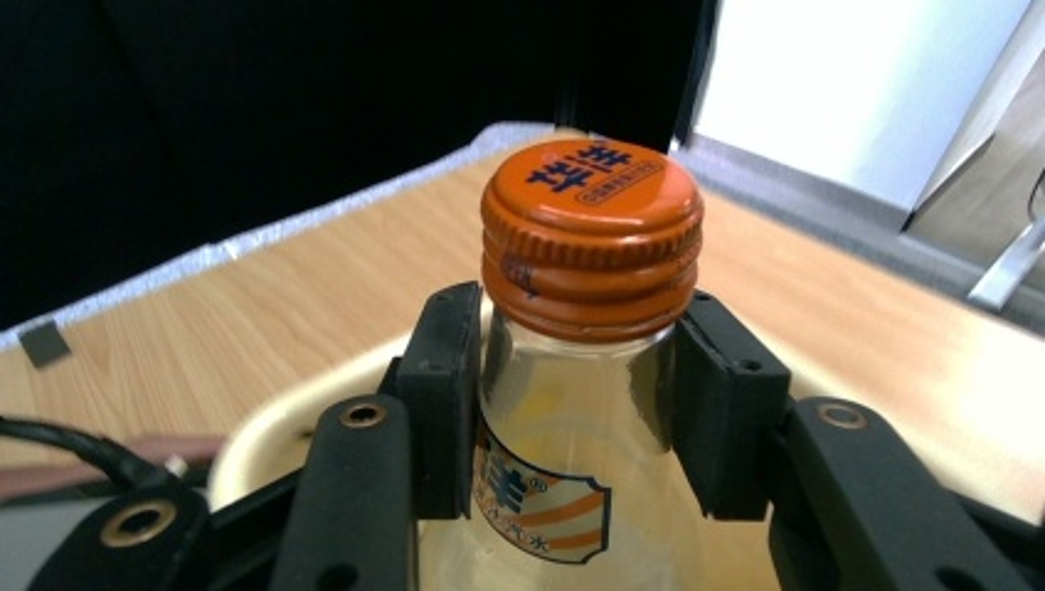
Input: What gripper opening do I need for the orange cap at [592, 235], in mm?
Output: 30 millimeters
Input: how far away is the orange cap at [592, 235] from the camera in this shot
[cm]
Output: 6.6 centimeters
